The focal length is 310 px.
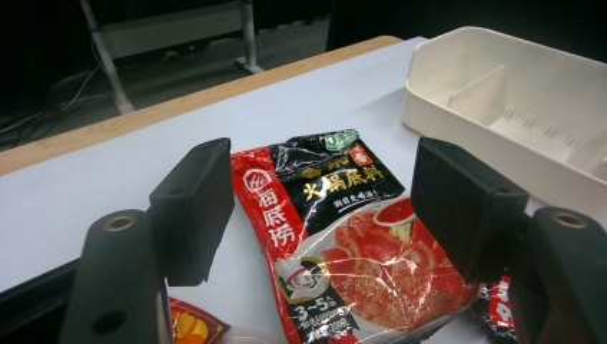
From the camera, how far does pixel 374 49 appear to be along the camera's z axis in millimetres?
603

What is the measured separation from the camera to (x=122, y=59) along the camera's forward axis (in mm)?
1855

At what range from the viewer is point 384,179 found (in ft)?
0.906

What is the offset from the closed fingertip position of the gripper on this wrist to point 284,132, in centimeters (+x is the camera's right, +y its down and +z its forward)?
(-2.7, -4.2, 26.1)

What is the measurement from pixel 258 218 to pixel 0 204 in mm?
235

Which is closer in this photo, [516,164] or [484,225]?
[484,225]

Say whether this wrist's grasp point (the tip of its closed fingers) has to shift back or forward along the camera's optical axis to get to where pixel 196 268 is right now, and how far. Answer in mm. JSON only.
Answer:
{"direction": "back", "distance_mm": 32}

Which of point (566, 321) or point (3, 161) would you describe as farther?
point (3, 161)

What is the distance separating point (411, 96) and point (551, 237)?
30.9 cm

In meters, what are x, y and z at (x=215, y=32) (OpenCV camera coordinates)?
(-0.485, -0.774, 1.709)

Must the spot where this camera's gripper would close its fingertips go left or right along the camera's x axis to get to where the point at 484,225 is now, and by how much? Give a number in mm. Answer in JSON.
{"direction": "right", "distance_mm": 39}

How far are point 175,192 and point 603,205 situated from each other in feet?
1.089

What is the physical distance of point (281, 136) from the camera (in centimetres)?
36.2

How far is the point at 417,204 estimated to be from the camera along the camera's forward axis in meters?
0.104

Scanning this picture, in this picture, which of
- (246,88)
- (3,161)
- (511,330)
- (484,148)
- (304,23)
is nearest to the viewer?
(511,330)

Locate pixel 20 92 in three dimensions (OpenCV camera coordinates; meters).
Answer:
(-1.245, -0.352, 1.359)

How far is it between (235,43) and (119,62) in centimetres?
78.2

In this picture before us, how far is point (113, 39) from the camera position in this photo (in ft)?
4.680

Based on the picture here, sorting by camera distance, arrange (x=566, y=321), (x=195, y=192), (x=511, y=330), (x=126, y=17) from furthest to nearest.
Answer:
(x=126, y=17) → (x=511, y=330) → (x=195, y=192) → (x=566, y=321)

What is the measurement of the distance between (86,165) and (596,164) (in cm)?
52.9

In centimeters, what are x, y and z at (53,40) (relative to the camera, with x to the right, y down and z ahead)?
(-131.4, -69.2, 162.2)

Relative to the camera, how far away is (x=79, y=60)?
175.5cm

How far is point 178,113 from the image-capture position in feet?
1.338

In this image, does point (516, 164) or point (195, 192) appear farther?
point (516, 164)

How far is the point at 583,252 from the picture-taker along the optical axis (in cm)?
5.8

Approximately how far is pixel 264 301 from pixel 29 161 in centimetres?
31.1

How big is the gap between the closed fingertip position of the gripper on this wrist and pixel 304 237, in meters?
0.135
